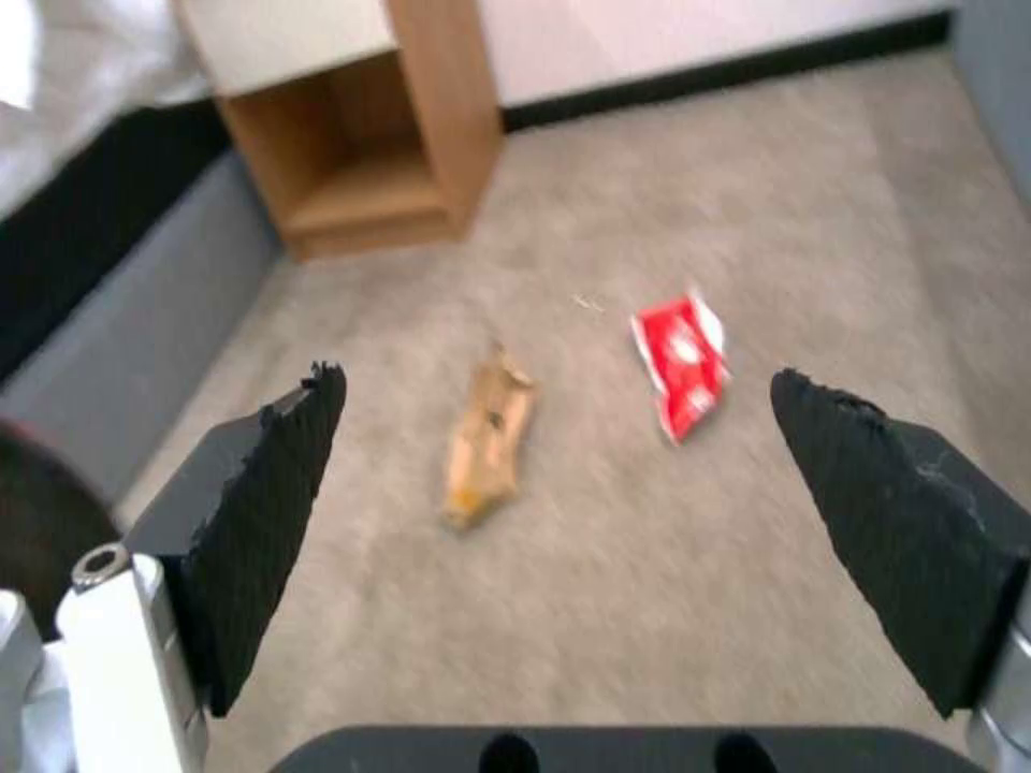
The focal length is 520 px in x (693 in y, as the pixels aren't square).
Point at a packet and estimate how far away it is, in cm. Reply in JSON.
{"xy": [682, 360], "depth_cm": 60.9}
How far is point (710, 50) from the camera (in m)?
1.006
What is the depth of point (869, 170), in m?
0.777
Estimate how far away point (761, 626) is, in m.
0.461
